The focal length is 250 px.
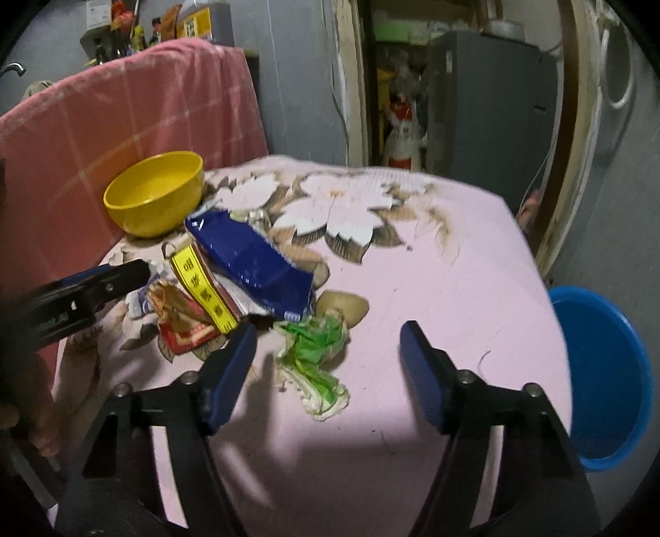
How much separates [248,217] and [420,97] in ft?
4.774

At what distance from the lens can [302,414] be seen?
10.9 cm

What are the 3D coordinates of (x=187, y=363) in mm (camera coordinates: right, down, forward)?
(-85, 62, 131)

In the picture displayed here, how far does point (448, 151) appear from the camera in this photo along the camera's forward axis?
921mm

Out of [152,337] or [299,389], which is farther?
[152,337]

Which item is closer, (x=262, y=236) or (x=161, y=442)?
(x=161, y=442)

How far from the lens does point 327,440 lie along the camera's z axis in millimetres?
98

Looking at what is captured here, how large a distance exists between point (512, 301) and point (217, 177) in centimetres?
36.7

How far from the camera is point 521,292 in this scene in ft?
0.453

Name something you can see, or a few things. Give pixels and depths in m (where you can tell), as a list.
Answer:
- yellow wrapper (204, 289): 0.135 m
- blue bag (251, 260): 0.155 m
- blue basin (602, 379)
- crumpled green wrapper (317, 351): 0.113 m
- grey cabinet (490, 108): 0.685 m
- red wrapper (185, 330): 0.138 m

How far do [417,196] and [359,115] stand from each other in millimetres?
464

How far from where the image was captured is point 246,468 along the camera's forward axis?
87 mm

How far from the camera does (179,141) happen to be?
12.95 inches

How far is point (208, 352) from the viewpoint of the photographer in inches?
5.46

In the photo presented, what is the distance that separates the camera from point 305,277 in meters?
0.153

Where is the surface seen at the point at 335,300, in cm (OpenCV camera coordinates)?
(0.7, 2.4, 15.7)

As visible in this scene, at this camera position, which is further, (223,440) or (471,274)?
(471,274)

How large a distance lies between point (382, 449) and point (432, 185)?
248 mm
